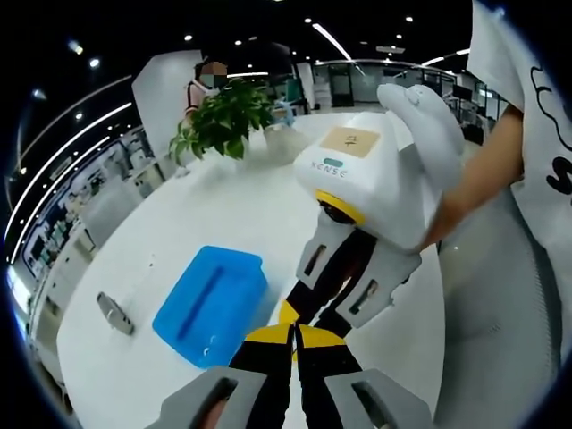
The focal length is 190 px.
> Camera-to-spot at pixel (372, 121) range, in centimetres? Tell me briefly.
It's roughly 7.3 cm from the lens.
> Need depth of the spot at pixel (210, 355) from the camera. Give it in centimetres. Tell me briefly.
About 16.2 cm from the camera.
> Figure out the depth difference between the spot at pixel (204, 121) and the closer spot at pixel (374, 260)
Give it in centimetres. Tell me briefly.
36.5 cm, approximately.
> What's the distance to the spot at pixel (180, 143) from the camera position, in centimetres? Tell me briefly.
The depth is 49.1 cm.
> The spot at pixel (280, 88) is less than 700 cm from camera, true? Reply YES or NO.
YES.
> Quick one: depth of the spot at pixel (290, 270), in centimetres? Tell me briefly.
It's roughly 29.6 cm from the lens.
